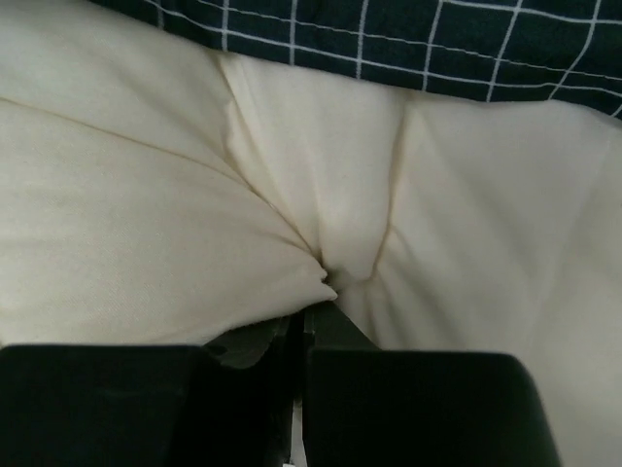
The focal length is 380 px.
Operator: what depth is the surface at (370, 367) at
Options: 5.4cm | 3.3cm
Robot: 3.3cm
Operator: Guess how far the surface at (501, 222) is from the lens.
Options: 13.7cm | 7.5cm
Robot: 13.7cm
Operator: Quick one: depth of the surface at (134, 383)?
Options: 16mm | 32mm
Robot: 32mm
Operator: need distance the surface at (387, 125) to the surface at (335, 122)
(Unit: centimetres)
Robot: 1.7cm
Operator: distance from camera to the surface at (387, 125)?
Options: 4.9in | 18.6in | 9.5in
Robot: 4.9in
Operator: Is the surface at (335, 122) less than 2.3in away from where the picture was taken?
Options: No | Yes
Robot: No
